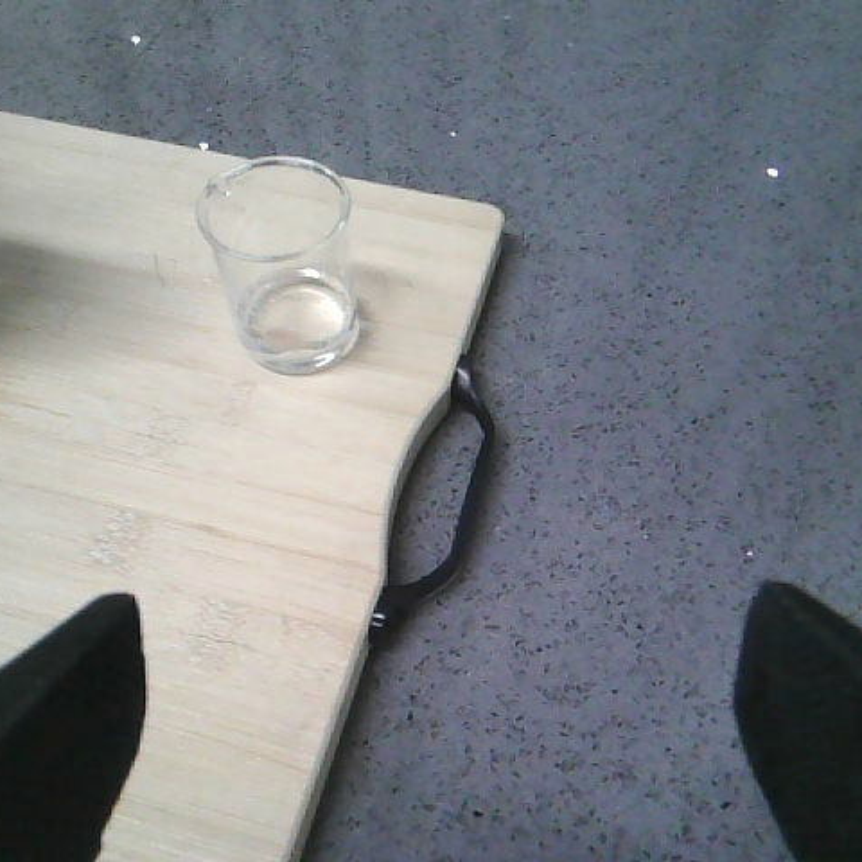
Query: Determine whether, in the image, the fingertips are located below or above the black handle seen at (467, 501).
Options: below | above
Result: below
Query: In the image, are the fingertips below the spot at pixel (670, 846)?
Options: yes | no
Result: no
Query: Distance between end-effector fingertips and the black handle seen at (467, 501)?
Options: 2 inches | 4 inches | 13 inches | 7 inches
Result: 7 inches
